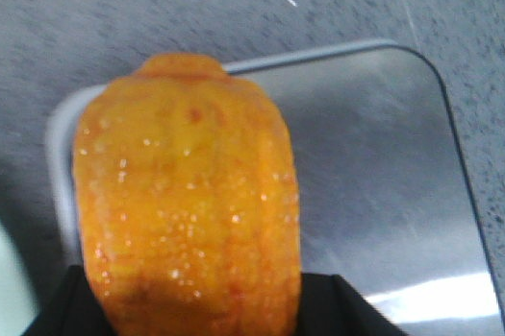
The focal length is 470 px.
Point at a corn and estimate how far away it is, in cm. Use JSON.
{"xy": [186, 178], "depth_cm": 8.3}
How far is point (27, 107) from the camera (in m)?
0.181
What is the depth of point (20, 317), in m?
0.163
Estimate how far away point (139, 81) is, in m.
0.092
